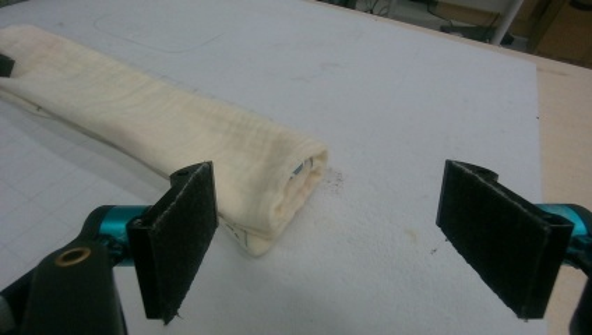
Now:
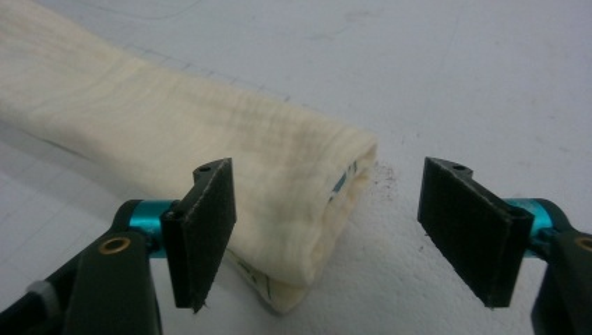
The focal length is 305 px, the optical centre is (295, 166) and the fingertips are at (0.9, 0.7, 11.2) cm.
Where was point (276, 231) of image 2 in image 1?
[253, 199]
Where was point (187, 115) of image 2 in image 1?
[197, 122]
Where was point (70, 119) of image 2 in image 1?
[112, 116]
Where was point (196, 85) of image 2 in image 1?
[204, 103]
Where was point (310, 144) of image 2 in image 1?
[283, 147]
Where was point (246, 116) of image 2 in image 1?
[240, 127]
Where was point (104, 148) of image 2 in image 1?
[137, 138]
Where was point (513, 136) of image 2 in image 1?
[429, 158]
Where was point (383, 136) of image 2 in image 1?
[337, 151]
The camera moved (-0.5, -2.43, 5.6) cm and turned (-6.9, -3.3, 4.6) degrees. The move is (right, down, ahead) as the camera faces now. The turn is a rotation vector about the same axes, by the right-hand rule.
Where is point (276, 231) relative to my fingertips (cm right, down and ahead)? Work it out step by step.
Same point in image 1: (253, 199)
Lens distortion: small
With the camera's turn undone = (253, 199) rotated by (6.9, 3.3, -4.6) degrees = (272, 165)
Parallax in y = 165 - 231 = -66 px
Pixels from centre = 165 - 166 = -1 px
Depth = (focal length · move down - pixels from centre · move ahead) / parallax = (305 · (-2.43) - (-1) · 5.6) / (-66) = (-741.15 - (-5.6)) / (-66) = -735.55 / (-66) = 11.1 cm
Right of the camera = (x - centre x) · depth / focal length = (276 - 295) · 11.1 / 305 = -0.7 cm
Down from the camera = (y - centre y) · depth / focal length = (231 - 166) · 11.1 / 305 = 2.4 cm
From the fingertips = (right, down, depth) - fingertips = (-0.7, 2.4, 11.1) - (0.9, 0.7, 11.2) = (-1.6, 1.7, -0.1) cm
Is that point where the fingertips would close? maybe
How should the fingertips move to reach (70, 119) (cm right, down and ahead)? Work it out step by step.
Same point in image 1: (112, 116)
Lens distortion: small
With the camera's turn undone = (112, 116) rotated by (6.9, 3.3, -4.6) degrees = (126, 94)
Parallax in x = 126 - 70 = 56 px
Pixels from centre = 126 - 295 = -169 px
Depth = (focal length · move right - pixels from centre · move ahead) / parallax = (305 · (-0.5) - (-169) · 5.6) / 56 = (-152.5 - (-946.4)) / 56 = 793.9 / 56 = 14.2 cm
Right of the camera = (x - centre x) · depth / focal length = (70 - 295) · 14.2 / 305 = -10.5 cm
Down from the camera = (y - centre y) · depth / focal length = (119 - 166) · 14.2 / 305 = -2.2 cm
From the fingertips = (right, down, depth) - fingertips = (-10.5, -2.2, 14.2) - (0.9, 0.7, 11.2) = (-11.4, -2.9, 3.0) cm
Is that point where the fingertips would close? no
